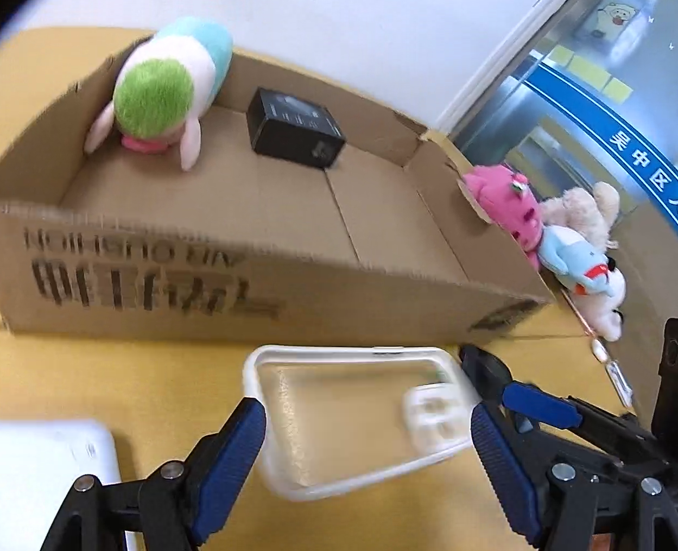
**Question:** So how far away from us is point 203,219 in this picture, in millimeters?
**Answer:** 242 mm

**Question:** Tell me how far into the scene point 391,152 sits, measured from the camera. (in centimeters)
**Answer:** 50.6 cm

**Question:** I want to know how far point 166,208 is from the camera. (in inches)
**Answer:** 9.0 in

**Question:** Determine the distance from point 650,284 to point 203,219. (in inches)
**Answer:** 33.7 in

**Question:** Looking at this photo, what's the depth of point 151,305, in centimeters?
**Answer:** 14.1 cm

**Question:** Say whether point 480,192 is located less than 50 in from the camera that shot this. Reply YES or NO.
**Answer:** YES

